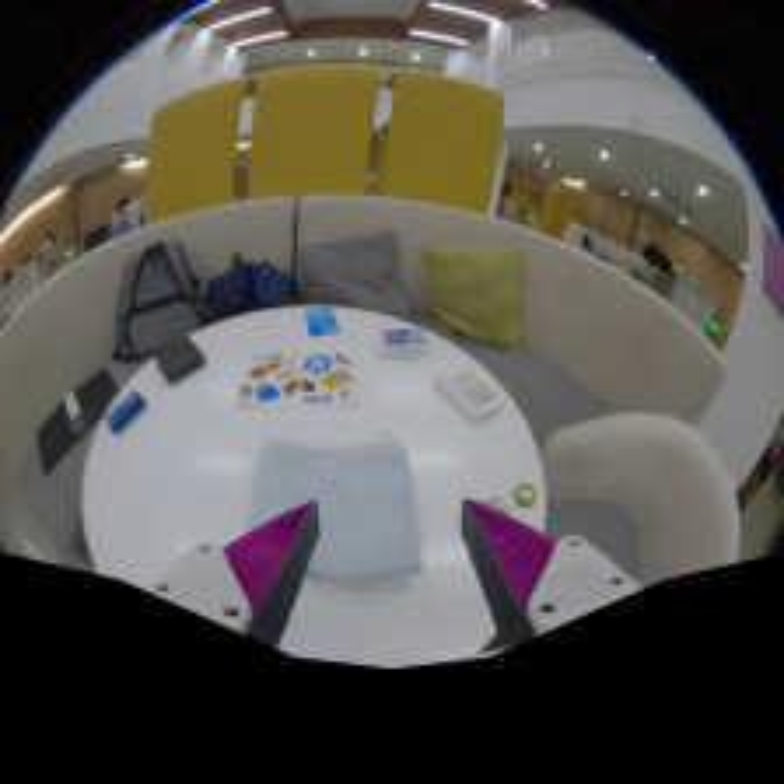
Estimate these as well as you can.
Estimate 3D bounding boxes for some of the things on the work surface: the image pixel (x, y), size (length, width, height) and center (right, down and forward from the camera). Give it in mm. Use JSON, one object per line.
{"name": "light blue cloth", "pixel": [362, 498], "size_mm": [208, 186, 15], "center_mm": [-77, 143, 360]}

